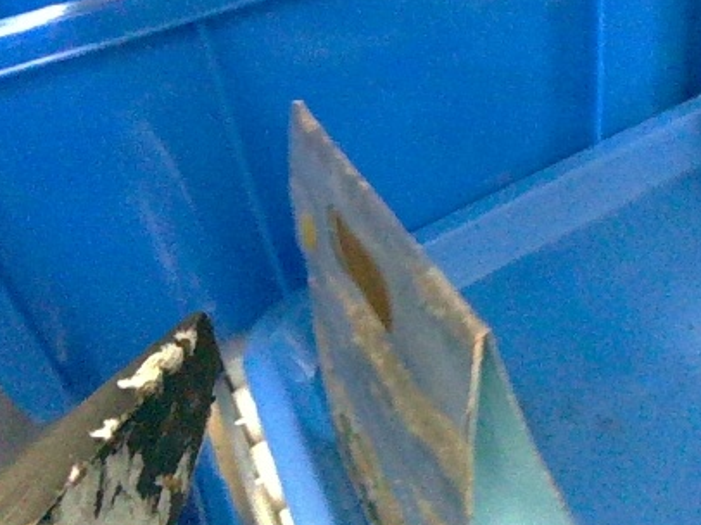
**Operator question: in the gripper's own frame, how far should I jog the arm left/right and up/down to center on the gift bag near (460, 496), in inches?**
left by 0.3; down by 2.4

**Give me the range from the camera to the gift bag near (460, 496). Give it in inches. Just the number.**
5.7

